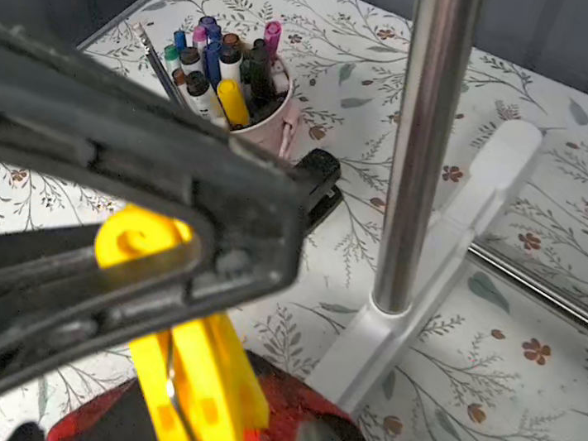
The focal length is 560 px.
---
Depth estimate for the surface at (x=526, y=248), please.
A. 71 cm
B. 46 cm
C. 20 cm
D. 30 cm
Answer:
B
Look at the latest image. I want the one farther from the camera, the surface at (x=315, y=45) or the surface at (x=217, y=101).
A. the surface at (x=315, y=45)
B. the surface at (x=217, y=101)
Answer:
A
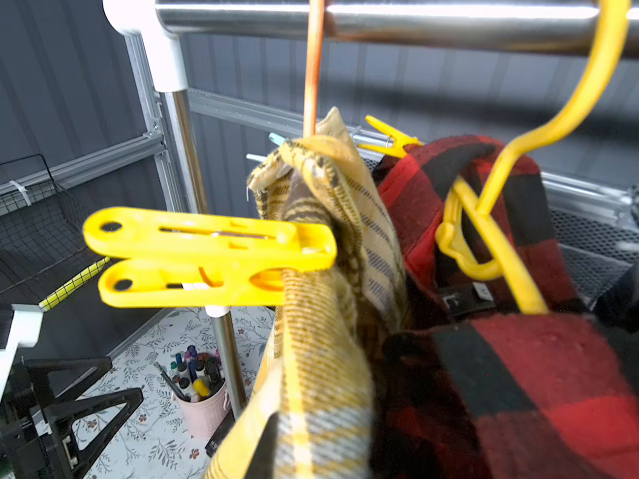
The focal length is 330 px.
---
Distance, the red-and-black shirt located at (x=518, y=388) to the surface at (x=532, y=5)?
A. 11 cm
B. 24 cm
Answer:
A
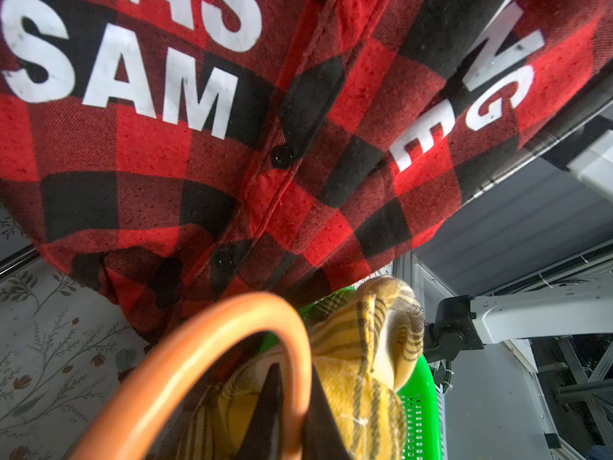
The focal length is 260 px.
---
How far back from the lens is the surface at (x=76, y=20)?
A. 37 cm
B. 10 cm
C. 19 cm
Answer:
B
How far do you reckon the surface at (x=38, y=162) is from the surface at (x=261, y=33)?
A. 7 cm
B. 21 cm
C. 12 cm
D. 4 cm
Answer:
C
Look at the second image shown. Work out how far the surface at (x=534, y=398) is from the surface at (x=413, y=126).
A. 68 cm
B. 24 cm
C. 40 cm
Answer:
C
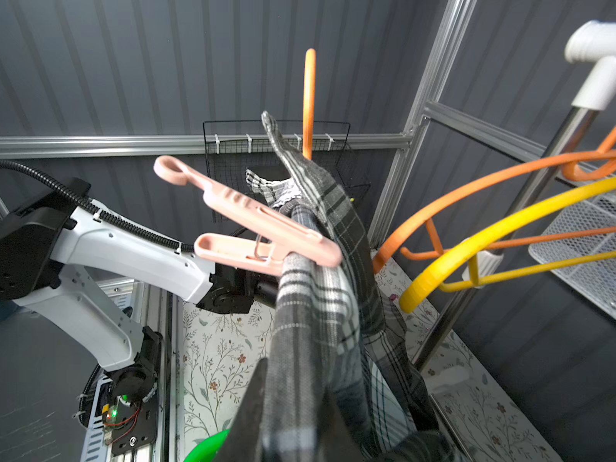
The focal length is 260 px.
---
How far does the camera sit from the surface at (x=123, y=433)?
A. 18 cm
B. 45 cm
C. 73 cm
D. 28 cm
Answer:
B
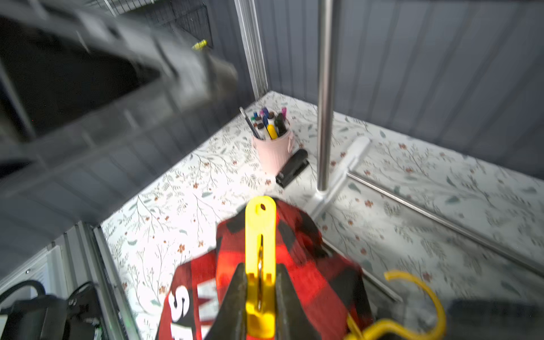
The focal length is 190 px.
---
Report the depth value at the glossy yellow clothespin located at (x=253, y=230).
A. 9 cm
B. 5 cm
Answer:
A
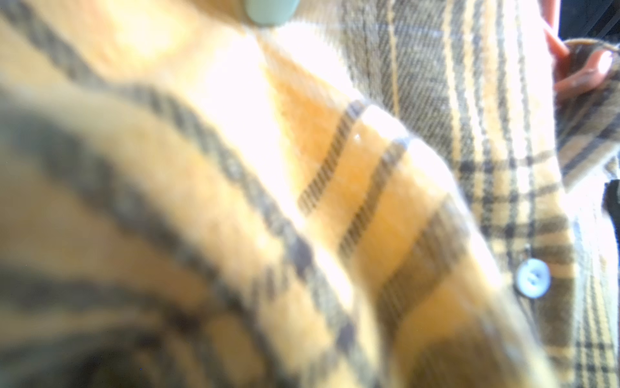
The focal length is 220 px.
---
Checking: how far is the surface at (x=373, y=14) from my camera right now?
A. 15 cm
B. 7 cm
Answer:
B
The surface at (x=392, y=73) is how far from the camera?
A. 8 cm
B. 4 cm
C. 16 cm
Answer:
A
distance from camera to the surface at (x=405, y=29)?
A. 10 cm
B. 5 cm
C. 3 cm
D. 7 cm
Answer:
D
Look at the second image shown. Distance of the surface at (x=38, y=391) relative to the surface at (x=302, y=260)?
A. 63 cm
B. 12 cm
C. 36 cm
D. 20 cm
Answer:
C
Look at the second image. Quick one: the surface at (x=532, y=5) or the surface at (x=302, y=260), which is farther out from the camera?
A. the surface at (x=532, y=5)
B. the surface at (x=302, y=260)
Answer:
A
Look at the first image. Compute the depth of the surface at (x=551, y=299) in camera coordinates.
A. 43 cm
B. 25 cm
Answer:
A
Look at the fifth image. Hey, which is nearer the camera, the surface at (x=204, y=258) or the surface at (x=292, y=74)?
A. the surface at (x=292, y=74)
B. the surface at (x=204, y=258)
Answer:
B
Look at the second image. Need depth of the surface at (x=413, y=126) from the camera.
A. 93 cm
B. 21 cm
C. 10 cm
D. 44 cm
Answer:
D
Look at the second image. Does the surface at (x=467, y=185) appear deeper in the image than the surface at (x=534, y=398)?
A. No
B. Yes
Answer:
B
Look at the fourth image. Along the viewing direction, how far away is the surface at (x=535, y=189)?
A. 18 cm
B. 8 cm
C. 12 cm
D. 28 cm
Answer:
D
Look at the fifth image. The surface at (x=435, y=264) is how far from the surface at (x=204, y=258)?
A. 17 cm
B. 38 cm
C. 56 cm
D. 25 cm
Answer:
B
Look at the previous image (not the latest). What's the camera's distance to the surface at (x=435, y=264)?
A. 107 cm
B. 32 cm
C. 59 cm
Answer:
B
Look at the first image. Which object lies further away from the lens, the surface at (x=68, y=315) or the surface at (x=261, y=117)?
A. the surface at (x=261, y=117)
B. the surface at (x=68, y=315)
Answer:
A
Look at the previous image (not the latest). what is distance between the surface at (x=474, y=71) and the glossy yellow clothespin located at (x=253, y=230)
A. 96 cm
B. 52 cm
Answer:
B
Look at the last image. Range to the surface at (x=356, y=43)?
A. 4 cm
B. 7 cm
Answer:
B
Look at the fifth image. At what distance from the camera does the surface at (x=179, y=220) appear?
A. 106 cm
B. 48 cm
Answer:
B
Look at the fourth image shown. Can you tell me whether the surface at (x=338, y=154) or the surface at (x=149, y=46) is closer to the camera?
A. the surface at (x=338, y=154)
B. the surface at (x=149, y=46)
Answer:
B
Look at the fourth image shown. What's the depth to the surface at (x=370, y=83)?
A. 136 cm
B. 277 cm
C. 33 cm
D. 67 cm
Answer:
D
